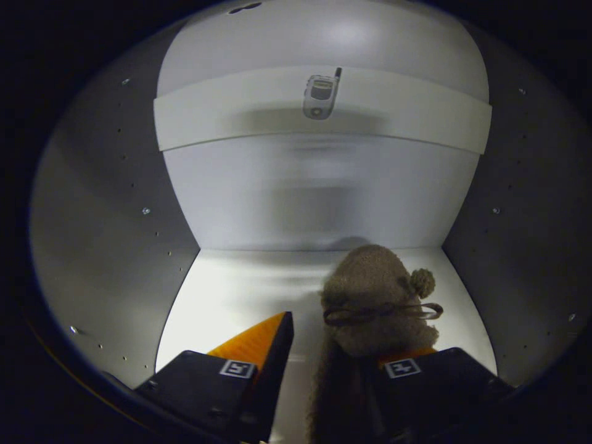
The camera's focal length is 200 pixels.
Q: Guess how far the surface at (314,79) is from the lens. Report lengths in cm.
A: 12 cm.
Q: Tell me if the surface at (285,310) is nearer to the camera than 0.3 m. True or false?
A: True.
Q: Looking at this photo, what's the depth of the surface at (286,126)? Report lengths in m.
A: 0.14 m.
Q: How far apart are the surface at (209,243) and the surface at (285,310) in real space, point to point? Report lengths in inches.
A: 5 in.
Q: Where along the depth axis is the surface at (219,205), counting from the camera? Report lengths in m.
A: 0.20 m.
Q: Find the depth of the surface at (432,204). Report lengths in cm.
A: 18 cm.
